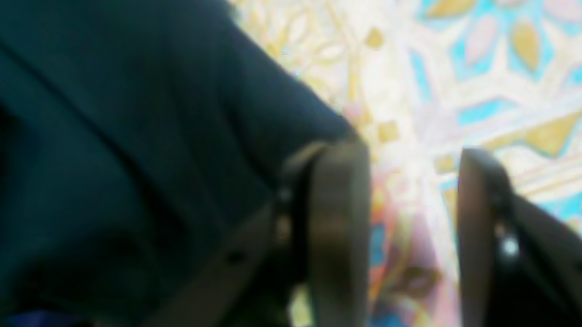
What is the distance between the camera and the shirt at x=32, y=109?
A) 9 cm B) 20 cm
B
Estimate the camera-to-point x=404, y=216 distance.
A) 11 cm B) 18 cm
B
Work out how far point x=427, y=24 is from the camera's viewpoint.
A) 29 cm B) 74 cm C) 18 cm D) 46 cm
C
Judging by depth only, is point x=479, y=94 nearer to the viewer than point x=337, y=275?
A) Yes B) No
B
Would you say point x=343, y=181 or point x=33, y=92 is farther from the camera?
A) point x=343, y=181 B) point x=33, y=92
B
